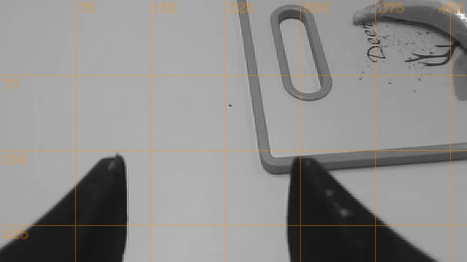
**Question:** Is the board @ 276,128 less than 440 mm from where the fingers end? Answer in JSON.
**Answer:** {"answer": true}

